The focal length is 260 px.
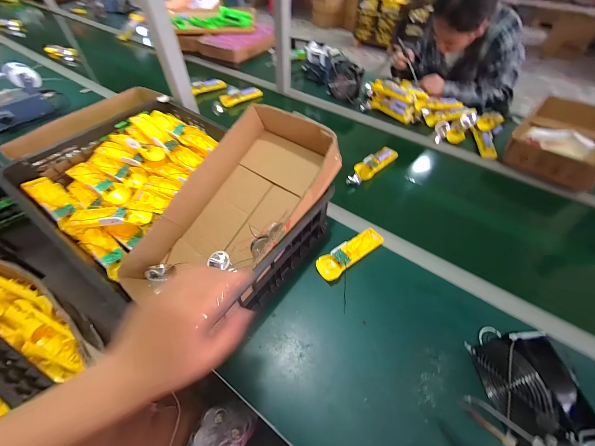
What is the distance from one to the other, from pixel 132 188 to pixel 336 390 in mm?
588

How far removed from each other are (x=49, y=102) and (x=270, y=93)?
0.751 meters

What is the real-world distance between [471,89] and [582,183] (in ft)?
1.643

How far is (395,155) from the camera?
0.768 meters

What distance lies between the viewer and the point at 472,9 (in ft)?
2.721

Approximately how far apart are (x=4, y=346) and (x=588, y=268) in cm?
138.9

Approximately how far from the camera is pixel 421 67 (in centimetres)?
115.8

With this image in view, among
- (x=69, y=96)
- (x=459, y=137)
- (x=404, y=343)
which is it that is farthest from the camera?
(x=69, y=96)

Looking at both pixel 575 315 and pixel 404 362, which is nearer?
pixel 404 362

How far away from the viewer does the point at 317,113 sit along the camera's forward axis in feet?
3.824

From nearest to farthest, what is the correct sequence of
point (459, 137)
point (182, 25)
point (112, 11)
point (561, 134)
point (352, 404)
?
point (352, 404) → point (561, 134) → point (459, 137) → point (182, 25) → point (112, 11)

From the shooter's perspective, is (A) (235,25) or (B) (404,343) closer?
(B) (404,343)

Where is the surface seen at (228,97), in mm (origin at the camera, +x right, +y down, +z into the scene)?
(-259, -467, 957)

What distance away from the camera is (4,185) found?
19.61 inches

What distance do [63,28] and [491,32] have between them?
8.111 ft

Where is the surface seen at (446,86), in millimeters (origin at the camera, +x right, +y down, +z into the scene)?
(573, -526, 992)

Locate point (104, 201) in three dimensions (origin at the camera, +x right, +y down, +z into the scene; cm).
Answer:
(-42.2, -4.8, 56.3)

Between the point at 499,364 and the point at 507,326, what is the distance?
0.344ft

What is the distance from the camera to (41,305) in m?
0.518

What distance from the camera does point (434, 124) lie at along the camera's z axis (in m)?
0.860

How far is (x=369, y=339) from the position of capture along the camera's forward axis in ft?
1.498

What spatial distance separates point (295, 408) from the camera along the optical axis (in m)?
0.406
